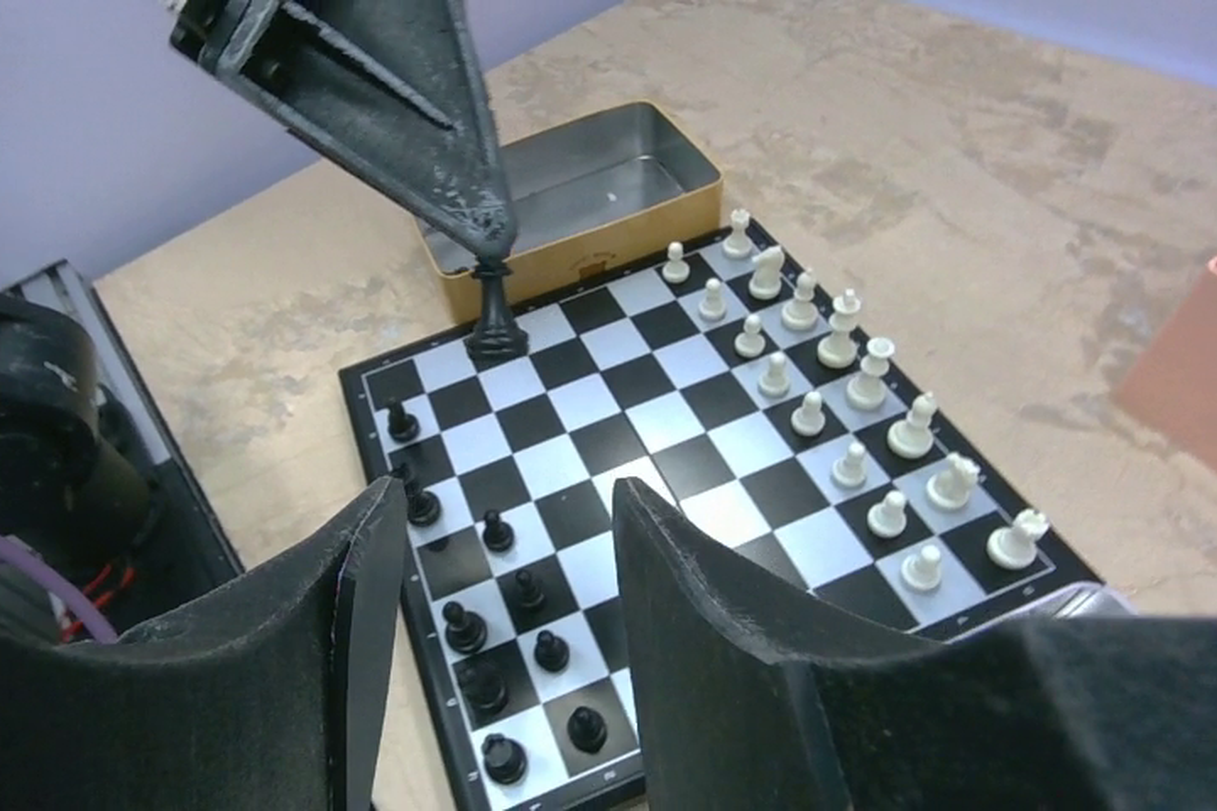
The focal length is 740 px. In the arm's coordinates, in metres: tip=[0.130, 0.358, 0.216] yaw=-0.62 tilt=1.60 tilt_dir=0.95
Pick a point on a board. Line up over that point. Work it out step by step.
Board: pixel (629, 401)
Going straight down, the gripper lands at: (594, 759)
Gap right in the picture ≈ 0.033 m
Gap up in the picture ≈ 0.179 m
Picture right, in the arm's axes = (cos(yaw), sin(yaw)) = (cos(-0.62), sin(-0.62)) = (0.814, -0.581)
Picture up, in the arm's axes = (-sin(yaw), cos(yaw)) = (0.581, 0.814)
Move = gap right * picture right + gap up * picture up = 0.033 * (0.814, -0.581) + 0.179 * (0.581, 0.814) = (0.131, 0.127) m
Goal = tip + move = (0.130, 0.358) + (0.131, 0.127) = (0.261, 0.485) m
Length of the move = sqrt(0.131^2 + 0.127^2) = 0.182 m
Lined up before moving (within 0.02 m)? 0.182 >= 0.02, so no
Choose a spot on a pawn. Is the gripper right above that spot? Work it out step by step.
Pawn: pixel (747, 338)
Going straight down, the gripper lands at: (594, 759)
Gap right in the picture ≈ 0.100 m
Gap up in the picture ≈ 0.209 m
Picture right, in the arm's axes = (cos(yaw), sin(yaw)) = (cos(-0.62), sin(-0.62)) = (0.814, -0.581)
Picture up, in the arm's axes = (-sin(yaw), cos(yaw)) = (0.581, 0.814)
Move = gap right * picture right + gap up * picture up = 0.100 * (0.814, -0.581) + 0.209 * (0.581, 0.814) = (0.203, 0.112) m
Goal = tip + move = (0.130, 0.358) + (0.203, 0.112) = (0.333, 0.470) m
Length of the move = sqrt(0.203^2 + 0.112^2) = 0.232 m
Lined up (within 0.02 m)? 0.232 >= 0.02, so no
